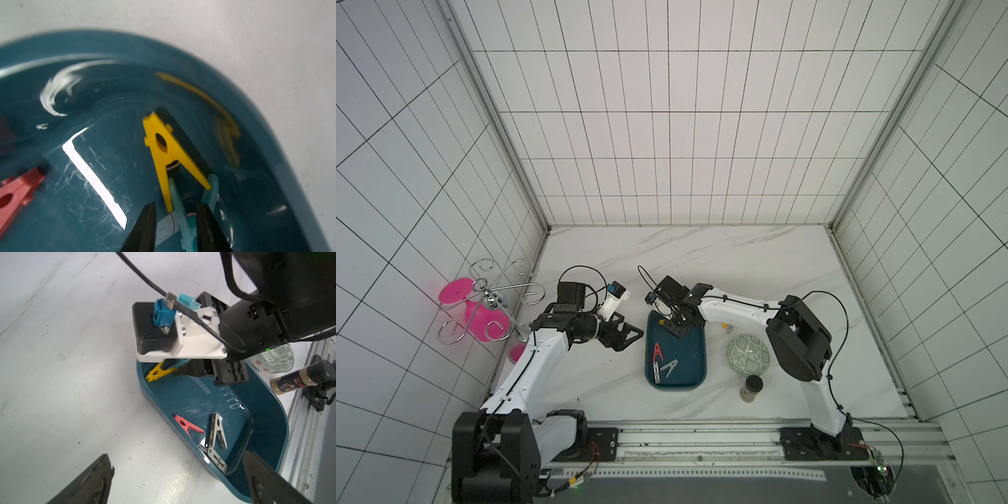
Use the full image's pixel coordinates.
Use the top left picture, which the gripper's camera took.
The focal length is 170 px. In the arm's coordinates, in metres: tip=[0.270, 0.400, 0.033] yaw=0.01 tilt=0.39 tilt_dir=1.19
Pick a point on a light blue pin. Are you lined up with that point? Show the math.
Light blue pin: pixel (186, 229)
Where the gripper would land: (177, 204)
Error right in the picture ≈ 0.006 m
Error up in the picture ≈ -0.015 m
Picture right, in the arm's axes = (cos(yaw), sin(yaw)) = (cos(0.01), sin(0.01)) = (1.000, 0.010)
Picture up, in the arm's axes = (-sin(yaw), cos(yaw)) = (-0.010, 1.000)
Move = error right × picture right + error up × picture up = 0.006 × (1.000, 0.010) + (-0.015) × (-0.010, 1.000) = (0.006, -0.015) m
New position = tip + move = (0.270, 0.400) + (0.006, -0.015) = (0.276, 0.385) m
Length of the move = √(0.006² + (-0.015)²) = 0.016 m
Lined up (within 0.02 m)? 0.016 < 0.02, so yes
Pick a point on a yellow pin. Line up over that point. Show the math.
Yellow pin: pixel (166, 153)
Where the gripper would land: (177, 204)
Error right in the picture ≈ -0.007 m
Error up in the picture ≈ 0.030 m
Picture right, in the arm's axes = (cos(yaw), sin(yaw)) = (cos(0.01), sin(0.01)) = (1.000, 0.010)
Picture up, in the arm's axes = (-sin(yaw), cos(yaw)) = (-0.010, 1.000)
Move = error right × picture right + error up × picture up = -0.007 × (1.000, 0.010) + 0.030 × (-0.010, 1.000) = (-0.007, 0.030) m
New position = tip + move = (0.270, 0.400) + (-0.007, 0.030) = (0.263, 0.430) m
Length of the move = √((-0.007)² + 0.030²) = 0.031 m
Lined up before moving (within 0.02 m)? 0.031 ≥ 0.02, so no
